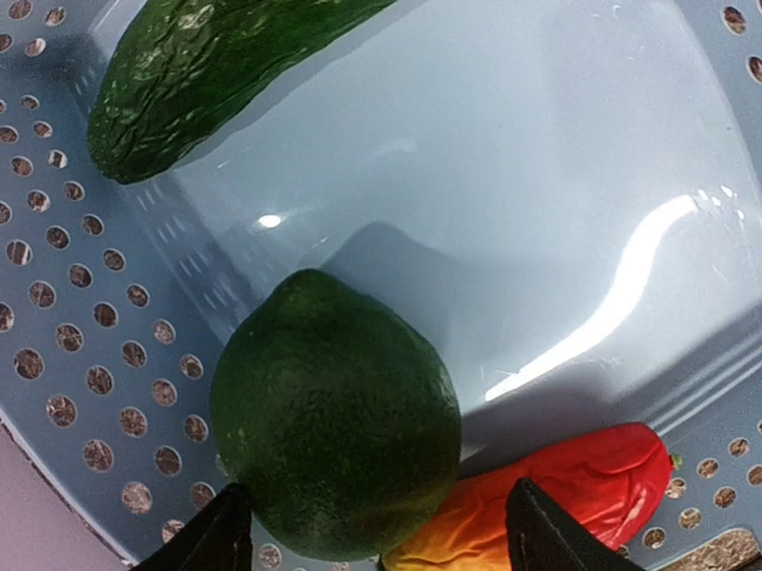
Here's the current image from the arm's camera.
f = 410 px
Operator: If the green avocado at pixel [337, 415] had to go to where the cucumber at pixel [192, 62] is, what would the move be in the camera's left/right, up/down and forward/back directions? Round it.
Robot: 3 cm left, 8 cm up, 0 cm forward
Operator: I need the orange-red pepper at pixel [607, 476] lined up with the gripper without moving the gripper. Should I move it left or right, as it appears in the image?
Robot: Left
